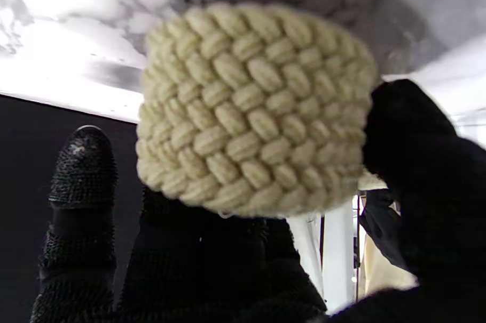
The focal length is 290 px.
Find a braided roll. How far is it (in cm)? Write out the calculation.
Position in the image: (260, 75)
Opposite edges: (244, 215), (267, 6)
Size in the image = √((267 − 244)² + (215 − 6)²) = 210 px
True size ≈ 4.3 cm
Depth = focal length × true size / size in the image = 290 × 4.3 / 210 = 5.9 cm
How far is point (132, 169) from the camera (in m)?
0.198
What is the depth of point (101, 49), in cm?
8.9
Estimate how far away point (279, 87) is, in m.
0.058
